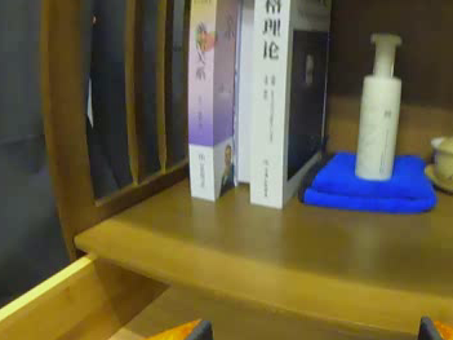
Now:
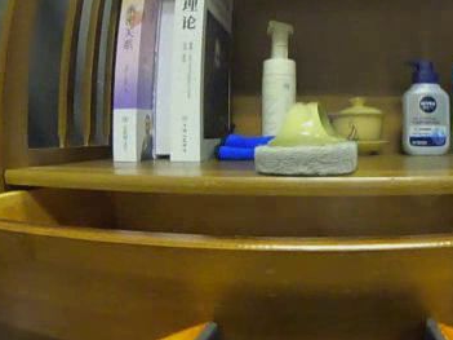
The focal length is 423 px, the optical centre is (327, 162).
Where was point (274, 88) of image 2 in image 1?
[373, 114]
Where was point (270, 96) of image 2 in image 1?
[368, 123]
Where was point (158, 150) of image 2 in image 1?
[240, 178]
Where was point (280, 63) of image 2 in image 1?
[383, 84]
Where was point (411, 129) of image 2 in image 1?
out of view
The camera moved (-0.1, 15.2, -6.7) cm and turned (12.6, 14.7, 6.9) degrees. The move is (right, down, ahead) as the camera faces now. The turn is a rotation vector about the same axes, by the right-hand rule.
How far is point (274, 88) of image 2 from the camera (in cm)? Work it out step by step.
Match in image 1: (373, 114)
Lens distortion: too large to triangulate
Depth by eye ~ 51.9 cm
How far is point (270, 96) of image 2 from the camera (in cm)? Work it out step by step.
Match in image 1: (368, 123)
Lens distortion: too large to triangulate
Depth by eye ~ 52.1 cm
